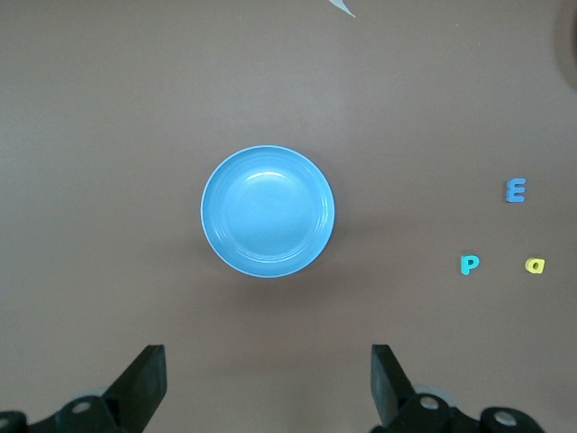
### Please give the horizontal and the vertical move that line up the jaws with the blue plate seen at (267, 207). Give it in centimeters. Roughly is fine. Number only. Positive means right and up.
-3, 5

### How much reach is still needed along the approach axis to get level with the blue plate seen at (267, 207) (centimeters)? Roughly is fine. Number only.
37

